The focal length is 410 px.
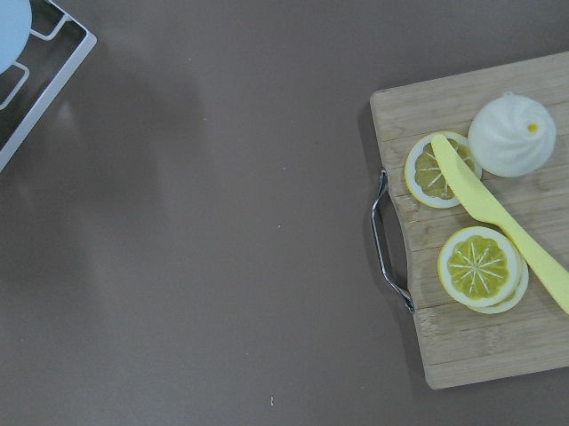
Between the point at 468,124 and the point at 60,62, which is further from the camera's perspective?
the point at 60,62

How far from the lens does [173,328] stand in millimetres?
349

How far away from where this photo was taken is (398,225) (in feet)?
1.115

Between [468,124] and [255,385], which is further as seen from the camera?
[255,385]

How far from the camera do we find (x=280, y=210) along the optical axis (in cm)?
34.5

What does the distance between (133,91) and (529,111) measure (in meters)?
0.308

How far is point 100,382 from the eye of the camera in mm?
352

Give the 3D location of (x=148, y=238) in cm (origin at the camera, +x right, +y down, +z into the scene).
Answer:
(-11.5, 1.9, 35.1)

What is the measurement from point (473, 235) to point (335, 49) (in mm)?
185

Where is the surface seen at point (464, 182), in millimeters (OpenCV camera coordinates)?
(136, -25, 314)

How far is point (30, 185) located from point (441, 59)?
0.364m

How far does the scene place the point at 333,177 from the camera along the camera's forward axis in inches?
13.47

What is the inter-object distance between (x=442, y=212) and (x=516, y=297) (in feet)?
0.274

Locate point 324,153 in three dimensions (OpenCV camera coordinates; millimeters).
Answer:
(33, -52, 343)

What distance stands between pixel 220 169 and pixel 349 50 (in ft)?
0.478

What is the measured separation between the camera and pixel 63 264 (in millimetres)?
356

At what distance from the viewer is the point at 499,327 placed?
321mm

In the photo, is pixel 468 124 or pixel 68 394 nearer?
pixel 468 124

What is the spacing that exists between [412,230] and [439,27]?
16.9cm

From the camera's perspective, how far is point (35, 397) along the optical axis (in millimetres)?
355

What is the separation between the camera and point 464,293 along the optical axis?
0.305m
